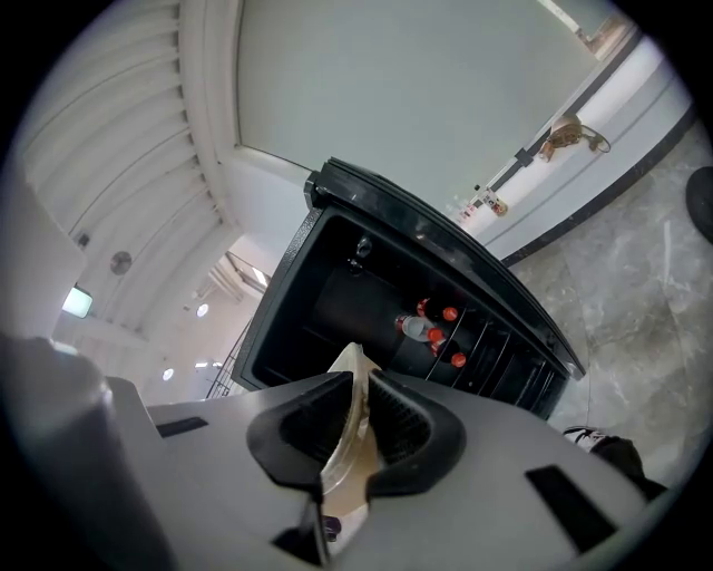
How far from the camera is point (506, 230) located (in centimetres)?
87.1

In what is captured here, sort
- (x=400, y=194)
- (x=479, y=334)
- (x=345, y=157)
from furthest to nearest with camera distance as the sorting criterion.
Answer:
(x=345, y=157), (x=479, y=334), (x=400, y=194)

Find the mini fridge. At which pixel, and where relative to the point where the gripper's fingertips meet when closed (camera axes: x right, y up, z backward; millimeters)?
(333, 283), offset (-87, 64, -496)

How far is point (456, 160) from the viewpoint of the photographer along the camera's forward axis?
0.864 m

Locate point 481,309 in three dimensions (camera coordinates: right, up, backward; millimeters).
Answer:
(265, -49, -320)

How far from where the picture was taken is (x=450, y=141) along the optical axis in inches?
30.96

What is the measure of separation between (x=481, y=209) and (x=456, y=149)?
16.99 inches

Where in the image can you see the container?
(350, 363)

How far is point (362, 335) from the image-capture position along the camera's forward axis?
61.7 centimetres

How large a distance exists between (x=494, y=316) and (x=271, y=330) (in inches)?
17.69

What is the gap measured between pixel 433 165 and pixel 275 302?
4.189 feet

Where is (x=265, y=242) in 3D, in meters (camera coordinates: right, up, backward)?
(-1.424, 0.671, -2.331)

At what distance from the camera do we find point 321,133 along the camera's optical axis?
1036mm

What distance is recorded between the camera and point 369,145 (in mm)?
1014

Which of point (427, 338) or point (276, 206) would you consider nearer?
point (427, 338)

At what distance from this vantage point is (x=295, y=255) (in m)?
0.262

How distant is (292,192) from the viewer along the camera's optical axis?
138.3cm

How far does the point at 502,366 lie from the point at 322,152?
1710mm

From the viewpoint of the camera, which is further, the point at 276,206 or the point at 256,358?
the point at 276,206
